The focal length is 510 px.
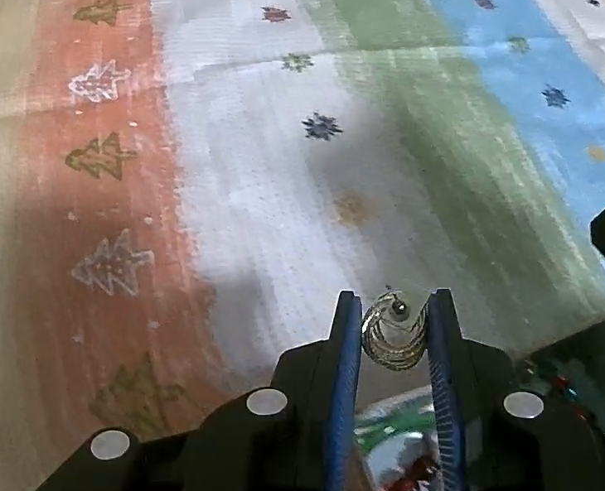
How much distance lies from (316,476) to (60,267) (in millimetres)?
212

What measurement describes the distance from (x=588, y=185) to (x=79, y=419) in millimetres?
331

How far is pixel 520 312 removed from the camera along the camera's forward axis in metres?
0.26

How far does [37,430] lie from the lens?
0.20 meters

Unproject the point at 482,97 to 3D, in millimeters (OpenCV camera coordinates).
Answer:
(127, -105, 334)

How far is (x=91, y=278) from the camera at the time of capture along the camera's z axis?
0.784 ft

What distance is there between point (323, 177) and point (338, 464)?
0.733ft

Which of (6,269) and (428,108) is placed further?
(428,108)

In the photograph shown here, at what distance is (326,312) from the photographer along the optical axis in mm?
246

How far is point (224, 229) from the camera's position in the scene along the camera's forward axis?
0.26 m

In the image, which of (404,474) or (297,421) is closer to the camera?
(297,421)

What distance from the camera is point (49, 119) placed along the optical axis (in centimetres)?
28.4

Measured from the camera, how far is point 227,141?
0.955 ft

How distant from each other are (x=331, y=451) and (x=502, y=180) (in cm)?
26.5

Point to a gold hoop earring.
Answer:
(395, 340)

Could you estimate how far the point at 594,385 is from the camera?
0.22m

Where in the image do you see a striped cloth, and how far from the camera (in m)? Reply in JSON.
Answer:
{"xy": [302, 103], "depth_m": 0.311}

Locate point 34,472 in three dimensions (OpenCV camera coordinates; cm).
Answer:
(-12.3, 10.2, 18.9)

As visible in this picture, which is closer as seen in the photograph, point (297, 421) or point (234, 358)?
point (297, 421)
